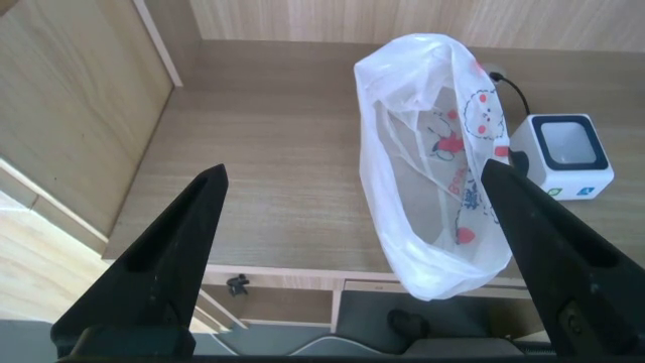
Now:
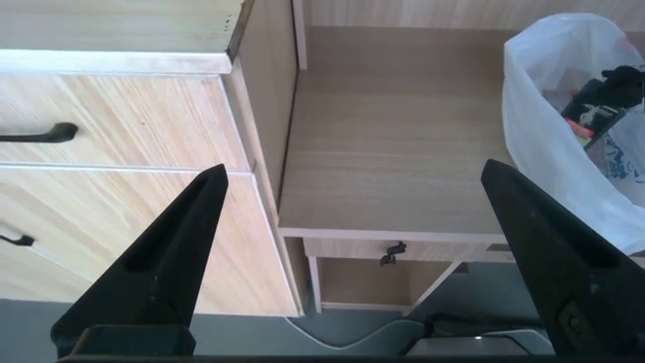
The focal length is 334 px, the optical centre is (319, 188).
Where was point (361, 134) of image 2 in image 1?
[217, 157]
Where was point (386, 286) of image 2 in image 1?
[310, 303]
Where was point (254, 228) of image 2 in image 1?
[87, 257]
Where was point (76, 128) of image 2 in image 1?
out of view
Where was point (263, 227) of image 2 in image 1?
[96, 256]
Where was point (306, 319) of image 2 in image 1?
[233, 334]
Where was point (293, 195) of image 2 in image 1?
[127, 223]
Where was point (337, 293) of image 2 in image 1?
[260, 312]
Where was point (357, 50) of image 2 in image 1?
[241, 66]
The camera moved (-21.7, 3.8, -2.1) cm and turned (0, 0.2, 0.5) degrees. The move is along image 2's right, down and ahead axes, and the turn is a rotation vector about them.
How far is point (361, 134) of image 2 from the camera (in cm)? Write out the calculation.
Same point in image 1: (217, 157)
Lens distortion: small
With the camera's turn undone = (217, 157) rotated by (0, -0.2, -0.5) degrees = (215, 158)
Shift in x = 215 - 361 = -146 px
Pixels from centre = 215 - 319 = -104 px
Depth = (focal length * move right - pixels from centre * move ahead) / shift = (334 * (-21.7) - (-104) * (-2.1)) / (-146) = (-7247.8 - 218.4) / (-146) = -7466.2 / (-146) = 51.1 cm
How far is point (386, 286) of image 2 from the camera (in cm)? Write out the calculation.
Same point in image 1: (310, 303)
Lens distortion: small
With the camera's turn undone = (310, 303) rotated by (0, -0.2, -0.5) degrees = (310, 303)
Shift in x = 310 - 386 = -76 px
Pixels from centre = 310 - 319 = -9 px
Depth = (focal length * move right - pixels from centre * move ahead) / shift = (334 * (-21.7) - (-9) * (-2.1)) / (-76) = (-7247.8 - 18.9) / (-76) = -7266.7 / (-76) = 95.6 cm
